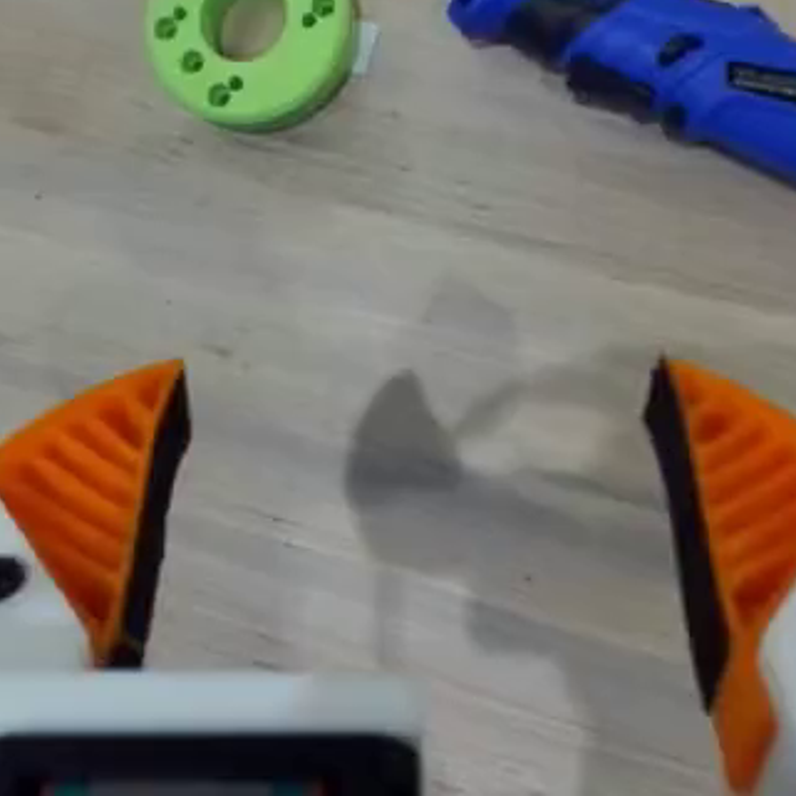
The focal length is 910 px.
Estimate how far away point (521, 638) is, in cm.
37.6
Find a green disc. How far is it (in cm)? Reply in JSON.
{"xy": [256, 92], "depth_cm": 37.8}
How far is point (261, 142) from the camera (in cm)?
39.9
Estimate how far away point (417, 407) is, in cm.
38.5
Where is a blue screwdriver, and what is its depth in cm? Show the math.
Position in the image: (675, 55)
Endpoints: (721, 150), (772, 21)
Size in pixels = √((772 - 721)² + (150 - 21)²) = 139 px
Real size ≈ 4.9 cm
Depth = focal length · real size / size in pixels = 910 · 4.9 / 139 = 32.1 cm
